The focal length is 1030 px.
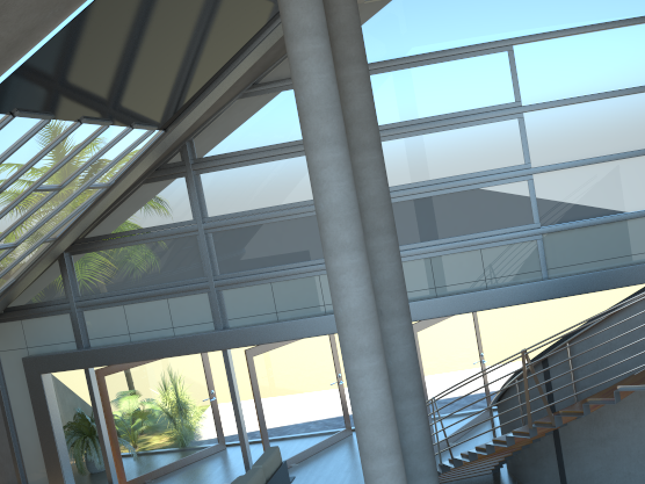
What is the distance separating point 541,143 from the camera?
14854 mm

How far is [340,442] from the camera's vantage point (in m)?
16.8

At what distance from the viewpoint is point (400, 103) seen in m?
15.1

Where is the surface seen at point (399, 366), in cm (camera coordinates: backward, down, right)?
(-1129, 137, 85)

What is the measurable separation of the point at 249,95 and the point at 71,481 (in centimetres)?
691

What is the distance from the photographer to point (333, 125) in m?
8.93

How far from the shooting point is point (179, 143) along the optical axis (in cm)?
1575

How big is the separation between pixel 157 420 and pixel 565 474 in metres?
7.64

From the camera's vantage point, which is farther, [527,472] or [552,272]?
[552,272]

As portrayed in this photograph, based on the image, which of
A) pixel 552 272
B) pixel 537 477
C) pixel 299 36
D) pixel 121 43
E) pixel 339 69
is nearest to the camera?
pixel 299 36

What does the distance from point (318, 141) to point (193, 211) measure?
7271 mm

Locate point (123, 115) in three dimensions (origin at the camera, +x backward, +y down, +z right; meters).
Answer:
(-12.56, -1.47, -2.32)

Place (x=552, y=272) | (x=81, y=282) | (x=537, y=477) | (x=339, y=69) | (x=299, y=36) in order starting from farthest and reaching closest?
(x=81, y=282)
(x=552, y=272)
(x=537, y=477)
(x=339, y=69)
(x=299, y=36)

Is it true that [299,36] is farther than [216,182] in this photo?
No

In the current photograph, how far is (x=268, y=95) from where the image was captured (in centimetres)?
1546

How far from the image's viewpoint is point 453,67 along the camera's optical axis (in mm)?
14940

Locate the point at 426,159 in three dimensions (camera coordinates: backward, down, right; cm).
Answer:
(-1509, -120, 152)

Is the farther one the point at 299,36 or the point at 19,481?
the point at 19,481

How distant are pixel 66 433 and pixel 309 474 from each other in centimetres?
494

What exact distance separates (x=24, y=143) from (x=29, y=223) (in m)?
3.11

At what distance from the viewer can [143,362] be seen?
55.2ft

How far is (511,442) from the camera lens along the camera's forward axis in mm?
10430

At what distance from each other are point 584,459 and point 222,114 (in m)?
7.58
